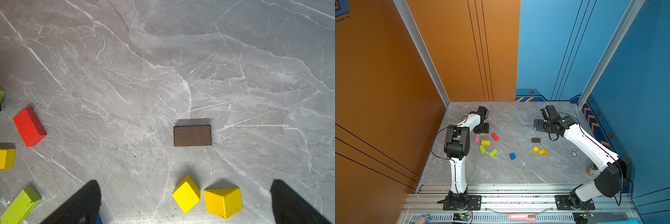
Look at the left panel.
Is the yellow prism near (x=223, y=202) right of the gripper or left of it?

Right

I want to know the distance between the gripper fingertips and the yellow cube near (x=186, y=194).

18 cm

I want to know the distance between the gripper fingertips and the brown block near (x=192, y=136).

18 cm

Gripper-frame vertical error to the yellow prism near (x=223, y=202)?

Down: 15 cm

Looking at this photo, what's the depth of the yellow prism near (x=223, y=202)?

24 cm

